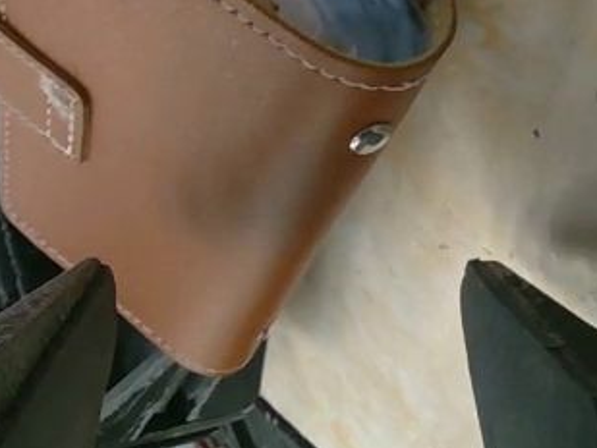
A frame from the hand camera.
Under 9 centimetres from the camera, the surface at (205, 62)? No
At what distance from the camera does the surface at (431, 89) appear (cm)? About 15.2 centimetres
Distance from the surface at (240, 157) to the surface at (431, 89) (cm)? About 4.1 centimetres
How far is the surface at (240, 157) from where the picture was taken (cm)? About 13.5 centimetres
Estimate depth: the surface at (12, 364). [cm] About 9.9 centimetres
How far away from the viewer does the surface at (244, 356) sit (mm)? About 184 millimetres
